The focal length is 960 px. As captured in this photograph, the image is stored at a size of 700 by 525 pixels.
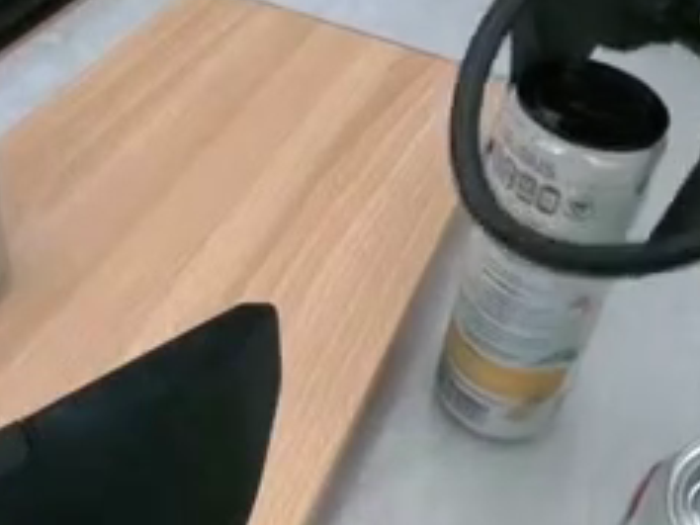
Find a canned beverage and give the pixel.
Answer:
(529, 274)

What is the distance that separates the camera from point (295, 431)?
340mm

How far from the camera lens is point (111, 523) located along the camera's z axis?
0.075 metres

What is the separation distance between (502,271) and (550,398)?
73mm

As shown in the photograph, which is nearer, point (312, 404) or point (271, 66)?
point (312, 404)

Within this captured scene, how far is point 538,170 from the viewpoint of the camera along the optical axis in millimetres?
298

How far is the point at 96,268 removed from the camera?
0.387 m

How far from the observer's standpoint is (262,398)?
10.4 centimetres

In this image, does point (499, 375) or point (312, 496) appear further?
point (499, 375)

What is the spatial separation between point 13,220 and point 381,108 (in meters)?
0.182

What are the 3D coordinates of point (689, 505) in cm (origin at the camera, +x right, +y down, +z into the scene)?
(8.9, 6.4, 24.8)

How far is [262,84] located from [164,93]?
48 millimetres

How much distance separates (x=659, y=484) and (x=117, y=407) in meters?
0.207

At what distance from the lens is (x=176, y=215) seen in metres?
0.415

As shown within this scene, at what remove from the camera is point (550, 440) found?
1.327 ft

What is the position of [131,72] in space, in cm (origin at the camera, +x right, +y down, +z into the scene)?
(-10.6, -9.5, 49.1)

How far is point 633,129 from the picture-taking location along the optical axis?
0.298 metres

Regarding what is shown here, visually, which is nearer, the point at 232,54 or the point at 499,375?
the point at 499,375
